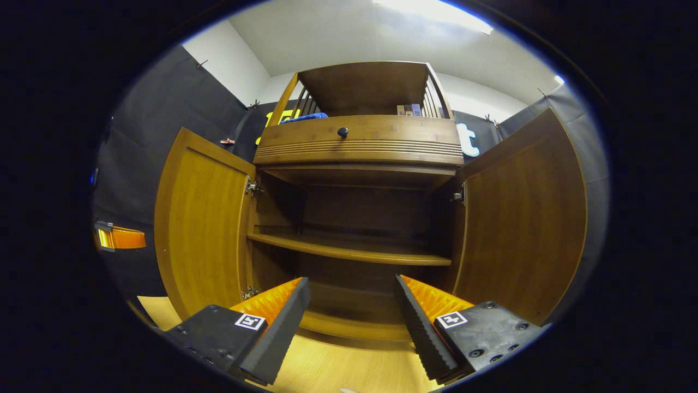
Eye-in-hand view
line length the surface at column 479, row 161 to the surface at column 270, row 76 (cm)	266.9
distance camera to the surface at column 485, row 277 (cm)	19.4
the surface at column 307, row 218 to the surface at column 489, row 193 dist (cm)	70.9
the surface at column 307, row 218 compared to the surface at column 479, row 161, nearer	surface at column 479, row 161
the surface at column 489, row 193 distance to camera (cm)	22.1
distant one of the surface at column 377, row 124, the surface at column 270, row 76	surface at column 270, row 76
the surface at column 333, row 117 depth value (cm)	43.0
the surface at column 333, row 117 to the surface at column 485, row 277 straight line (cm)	53.5
